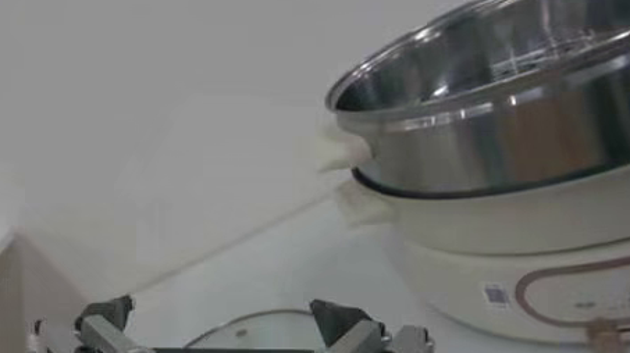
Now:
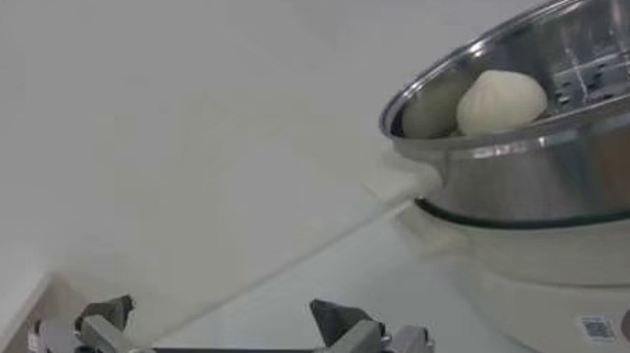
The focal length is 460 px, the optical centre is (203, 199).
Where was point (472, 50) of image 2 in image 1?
[418, 37]
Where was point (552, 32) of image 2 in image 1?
[492, 24]
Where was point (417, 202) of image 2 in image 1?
[354, 174]
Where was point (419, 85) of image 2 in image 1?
[368, 66]
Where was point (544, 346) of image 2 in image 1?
[455, 311]
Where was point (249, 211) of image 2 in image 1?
[210, 182]
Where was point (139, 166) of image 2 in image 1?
[105, 131]
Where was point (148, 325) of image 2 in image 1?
[107, 288]
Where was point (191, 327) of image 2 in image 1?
[148, 291]
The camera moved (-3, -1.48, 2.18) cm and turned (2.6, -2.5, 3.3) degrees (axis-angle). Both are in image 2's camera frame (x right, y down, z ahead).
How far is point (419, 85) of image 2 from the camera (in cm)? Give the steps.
In image 1: (368, 66)
Lens distortion: small
With the camera's turn undone = (368, 66) rotated by (-2.6, 2.5, -3.3) degrees = (381, 77)
Shift in x = 381 - 419 = -38 px
Pixels from centre = 381 - 203 = 178 px
Depth = (focal length * move right - pixels from centre * move ahead) / shift = (460 * (-3) - 178 * 2.18) / (-38) = (-1380 - 388.04) / (-38) = -1768.04 / (-38) = 46.5 cm
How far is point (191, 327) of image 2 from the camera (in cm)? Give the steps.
In image 1: (148, 291)
Lens distortion: small
With the camera's turn undone = (148, 291) rotated by (-2.6, 2.5, -3.3) degrees = (174, 315)
Shift in x = 174 - 191 = -17 px
Pixels from centre = 174 - 203 = -29 px
Depth = (focal length * move right - pixels from centre * move ahead) / shift = (460 * (-3) - (-29) * 2.18) / (-17) = (-1380 - (-63.22)) / (-17) = -1316.78 / (-17) = 77.5 cm
